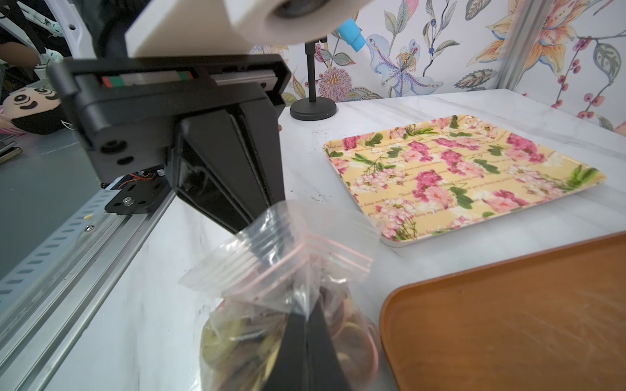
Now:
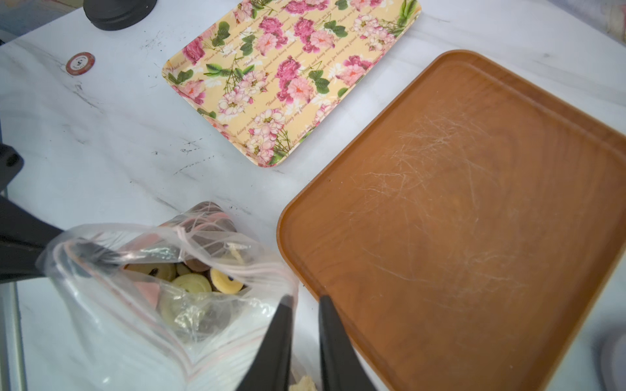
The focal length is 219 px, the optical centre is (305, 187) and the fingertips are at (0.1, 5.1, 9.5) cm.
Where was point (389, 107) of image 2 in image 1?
[557, 251]
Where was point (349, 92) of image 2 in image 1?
[495, 216]
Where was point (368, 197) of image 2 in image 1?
[522, 343]
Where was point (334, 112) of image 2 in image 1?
[474, 228]
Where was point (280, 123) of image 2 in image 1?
[409, 213]
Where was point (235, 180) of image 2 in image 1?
[350, 238]
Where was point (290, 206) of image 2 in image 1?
[404, 290]
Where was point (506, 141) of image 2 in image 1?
out of view
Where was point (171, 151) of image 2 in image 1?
[303, 194]
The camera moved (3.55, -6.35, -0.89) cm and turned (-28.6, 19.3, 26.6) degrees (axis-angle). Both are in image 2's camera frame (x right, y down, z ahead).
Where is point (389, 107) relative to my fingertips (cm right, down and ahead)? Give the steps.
Match in image 1: (557, 251)
Lens distortion: small, but non-square pixels can throw off triangulation
Depth ≈ 23.9 cm
Right of the camera ≈ 9.2 cm
Down from the camera ≈ -8.2 cm
Offset = (right, down, depth) − fingertips = (9.2, -8.2, 23.9) − (0.1, 5.1, 9.5) = (9.1, -13.3, 14.4) cm
Is that point where the fingertips would close? no
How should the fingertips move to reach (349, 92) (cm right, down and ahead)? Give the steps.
Match in image 1: (495, 216)
Lens distortion: small, but non-square pixels can throw off triangulation
Depth ≈ 24.8 cm
Right of the camera ≈ 4.9 cm
Down from the camera ≈ -10.1 cm
Offset = (right, down, depth) − fingertips = (4.9, -10.1, 24.8) − (0.1, 5.1, 9.5) = (4.8, -15.2, 15.3) cm
Is that point where the fingertips would close? no
